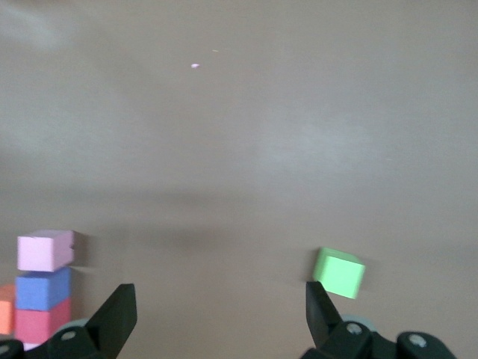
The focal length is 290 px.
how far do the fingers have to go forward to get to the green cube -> 307 millimeters
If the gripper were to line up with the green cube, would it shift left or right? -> Right
